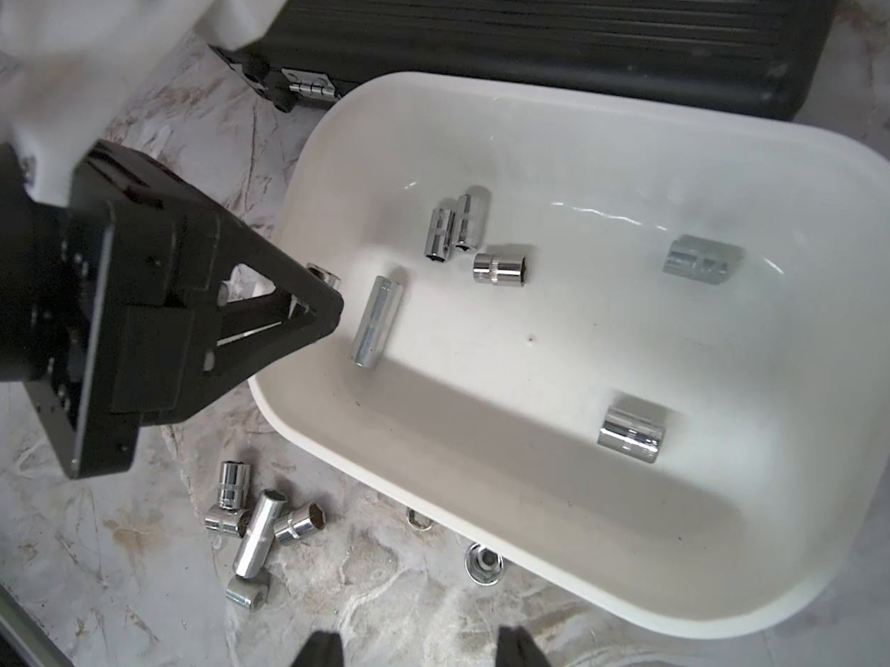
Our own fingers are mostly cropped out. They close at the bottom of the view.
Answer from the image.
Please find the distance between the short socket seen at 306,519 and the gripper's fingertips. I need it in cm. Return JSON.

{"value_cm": 18.5}

